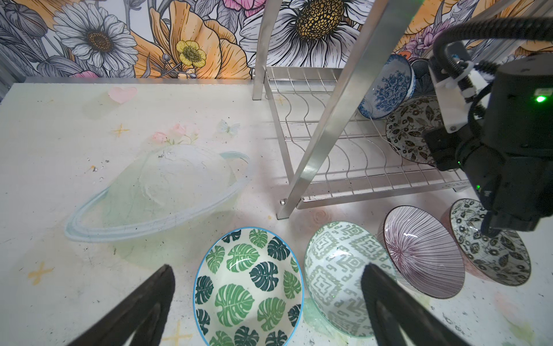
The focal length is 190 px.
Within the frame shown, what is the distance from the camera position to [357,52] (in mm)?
109

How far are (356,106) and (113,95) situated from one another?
18.39 inches

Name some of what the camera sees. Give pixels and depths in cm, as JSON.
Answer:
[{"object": "tilted black-leaf bowl", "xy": [409, 132], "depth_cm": 37.7}]

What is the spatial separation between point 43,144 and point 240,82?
0.374 meters

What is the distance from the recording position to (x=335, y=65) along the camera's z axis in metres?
0.524

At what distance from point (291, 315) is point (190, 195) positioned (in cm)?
21.3

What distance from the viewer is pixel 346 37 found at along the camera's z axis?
1.524ft

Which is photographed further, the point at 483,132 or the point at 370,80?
the point at 483,132

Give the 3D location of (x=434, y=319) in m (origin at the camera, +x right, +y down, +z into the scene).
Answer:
(0.054, 0.047, 0.064)

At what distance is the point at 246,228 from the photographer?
0.818 ft

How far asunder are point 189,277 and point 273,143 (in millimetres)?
253

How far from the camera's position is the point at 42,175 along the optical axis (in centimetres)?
29.5

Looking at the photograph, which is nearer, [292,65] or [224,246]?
[224,246]

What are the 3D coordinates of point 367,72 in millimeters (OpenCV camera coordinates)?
(59, -53, 117)

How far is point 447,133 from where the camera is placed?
256mm

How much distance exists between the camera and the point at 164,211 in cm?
29.6

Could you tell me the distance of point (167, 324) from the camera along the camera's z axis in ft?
0.768

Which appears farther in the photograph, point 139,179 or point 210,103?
point 210,103
